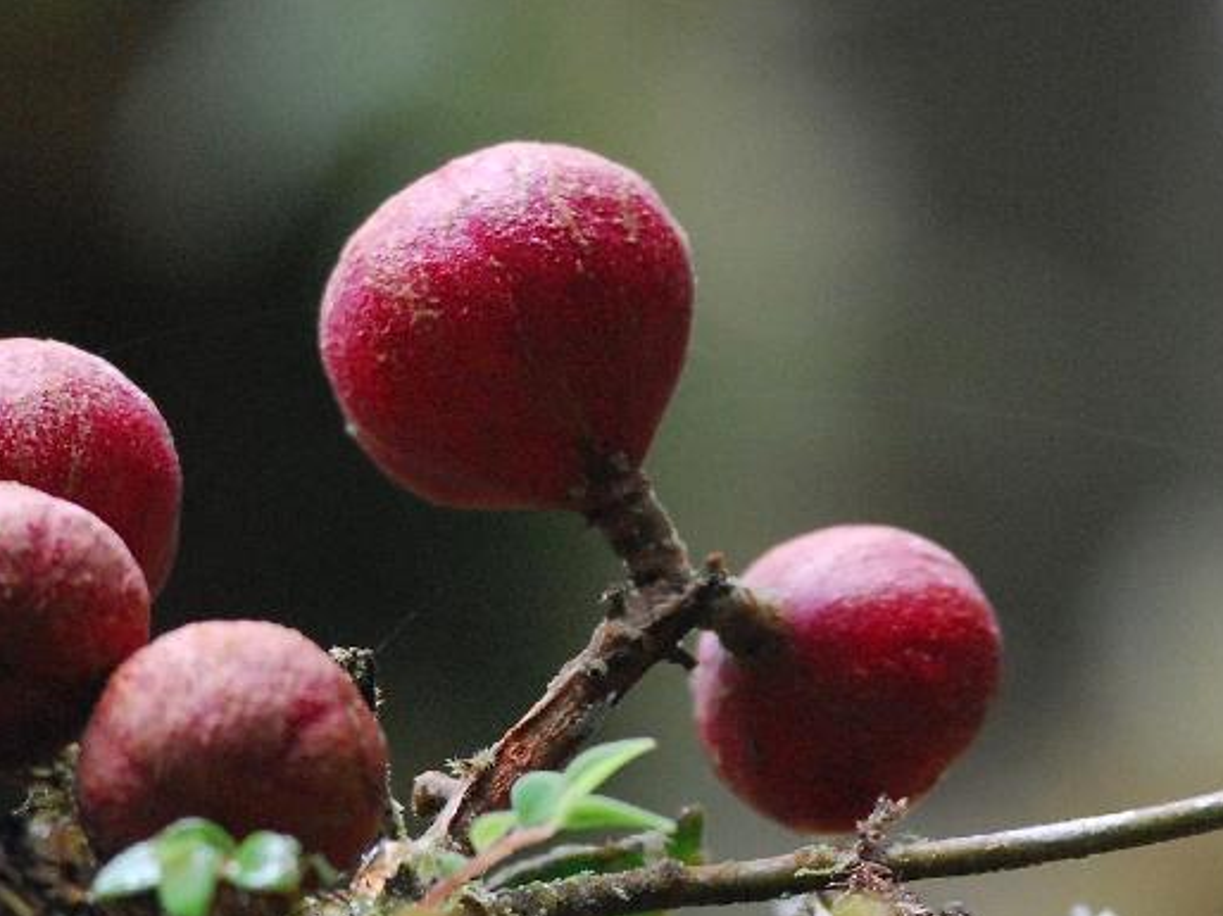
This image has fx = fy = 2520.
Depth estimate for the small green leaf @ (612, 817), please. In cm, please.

16.1 cm.

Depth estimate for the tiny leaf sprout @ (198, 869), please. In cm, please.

14.3 cm.

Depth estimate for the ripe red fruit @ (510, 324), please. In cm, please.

17.9 cm.

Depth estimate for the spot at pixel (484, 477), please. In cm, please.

18.8 cm.

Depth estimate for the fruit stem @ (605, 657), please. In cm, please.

18.8 cm.

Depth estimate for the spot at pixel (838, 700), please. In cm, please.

19.5 cm.

